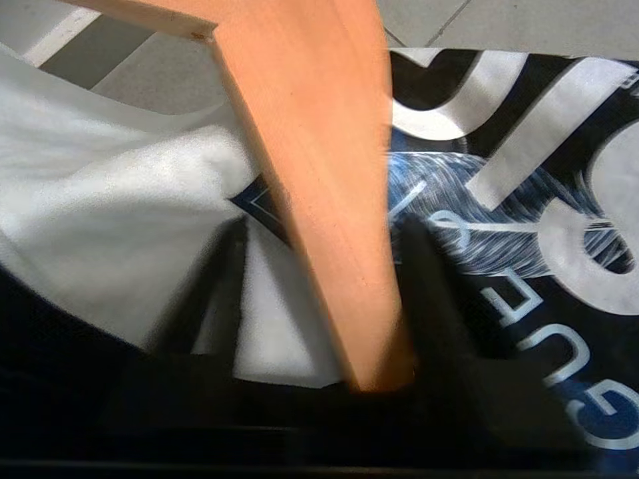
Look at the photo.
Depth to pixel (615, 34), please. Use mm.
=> ~688 millimeters
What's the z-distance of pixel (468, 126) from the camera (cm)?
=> ~10.8 centimeters
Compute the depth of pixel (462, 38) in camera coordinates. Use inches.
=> ~24.5 inches
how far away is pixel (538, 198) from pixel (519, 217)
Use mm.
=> ~6 millimeters
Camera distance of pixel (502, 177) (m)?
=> ~0.107 meters
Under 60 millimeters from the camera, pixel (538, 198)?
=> No
